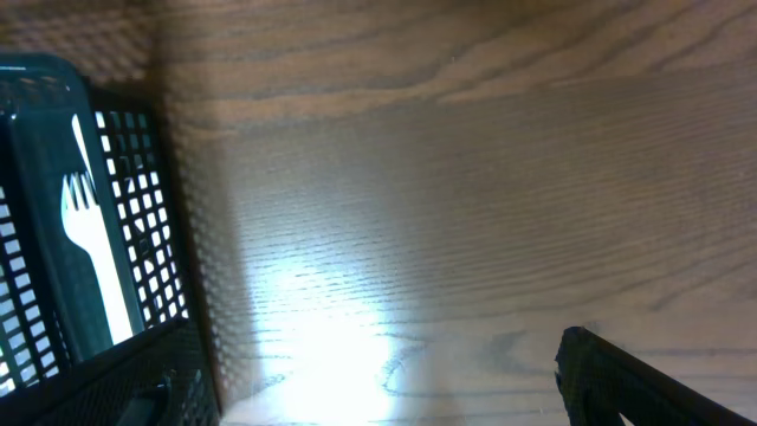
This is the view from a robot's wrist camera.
gripper lateral delta to the black basket at (x=53, y=329): 9 inches to the left.
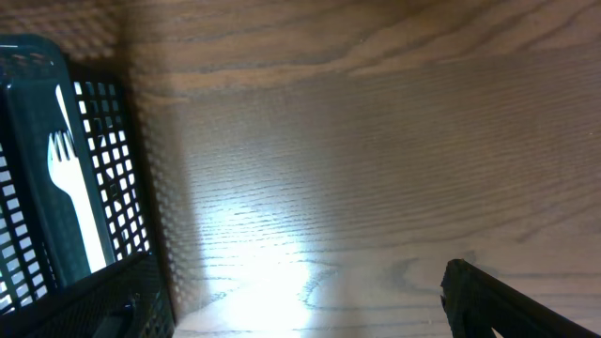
gripper lateral delta to the fork: 8 inches to the left.
